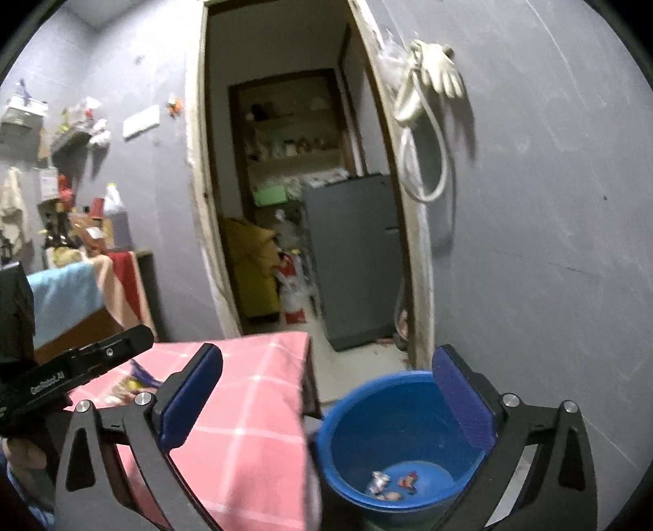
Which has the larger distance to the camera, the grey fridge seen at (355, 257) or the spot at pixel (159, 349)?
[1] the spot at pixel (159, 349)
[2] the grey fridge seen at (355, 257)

[2] the grey fridge seen at (355, 257)

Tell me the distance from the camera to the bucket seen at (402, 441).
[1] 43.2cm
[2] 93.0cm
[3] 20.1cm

[1] 43.2cm

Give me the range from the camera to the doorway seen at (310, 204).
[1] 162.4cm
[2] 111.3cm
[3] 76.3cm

[2] 111.3cm

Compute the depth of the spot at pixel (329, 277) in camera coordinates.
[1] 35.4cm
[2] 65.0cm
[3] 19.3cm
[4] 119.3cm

[4] 119.3cm

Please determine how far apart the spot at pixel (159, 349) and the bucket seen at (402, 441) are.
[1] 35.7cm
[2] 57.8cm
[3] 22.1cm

[2] 57.8cm

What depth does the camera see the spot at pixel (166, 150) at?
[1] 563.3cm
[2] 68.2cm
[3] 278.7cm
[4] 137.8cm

[2] 68.2cm

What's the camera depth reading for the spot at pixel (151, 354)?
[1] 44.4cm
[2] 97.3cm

[1] 44.4cm

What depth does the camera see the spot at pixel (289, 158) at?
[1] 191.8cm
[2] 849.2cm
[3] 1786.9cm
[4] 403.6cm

[1] 191.8cm

